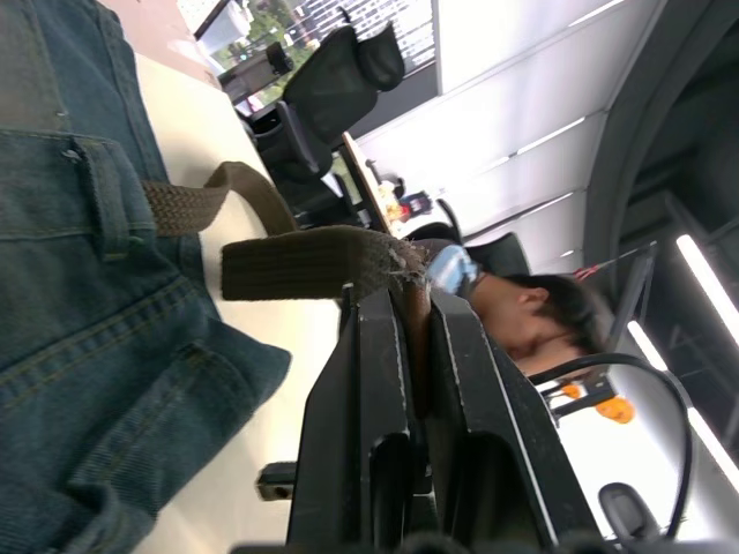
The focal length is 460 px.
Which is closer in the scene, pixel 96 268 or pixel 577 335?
pixel 96 268

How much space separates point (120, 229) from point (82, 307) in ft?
0.14

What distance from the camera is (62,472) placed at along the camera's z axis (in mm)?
140

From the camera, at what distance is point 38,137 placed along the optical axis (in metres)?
0.18

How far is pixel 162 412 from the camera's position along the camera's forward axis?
0.579 feet

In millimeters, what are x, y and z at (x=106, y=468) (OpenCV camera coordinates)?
(-87, 66, 148)

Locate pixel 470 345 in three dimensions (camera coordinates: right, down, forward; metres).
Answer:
(0.016, 0.012, 0.072)

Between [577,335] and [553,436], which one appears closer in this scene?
[553,436]

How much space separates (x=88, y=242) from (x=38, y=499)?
0.11m

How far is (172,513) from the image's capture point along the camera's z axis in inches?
6.87

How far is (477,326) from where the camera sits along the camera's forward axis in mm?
77

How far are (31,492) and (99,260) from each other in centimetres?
10.2

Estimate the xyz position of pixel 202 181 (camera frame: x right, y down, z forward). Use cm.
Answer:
(-13.1, -7.0, 35.8)

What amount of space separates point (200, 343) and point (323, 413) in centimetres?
16.4

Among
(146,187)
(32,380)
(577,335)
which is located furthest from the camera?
(577,335)

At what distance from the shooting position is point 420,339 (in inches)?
3.16

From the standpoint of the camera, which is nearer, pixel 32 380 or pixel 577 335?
pixel 32 380

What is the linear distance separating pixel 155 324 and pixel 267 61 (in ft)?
3.22

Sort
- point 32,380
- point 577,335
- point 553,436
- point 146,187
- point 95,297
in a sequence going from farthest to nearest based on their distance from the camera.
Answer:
point 577,335
point 146,187
point 95,297
point 32,380
point 553,436

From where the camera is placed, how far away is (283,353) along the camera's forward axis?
0.26 m

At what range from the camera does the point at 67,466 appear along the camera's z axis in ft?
0.47

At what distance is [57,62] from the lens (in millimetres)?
245

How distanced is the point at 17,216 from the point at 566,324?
75.9 centimetres
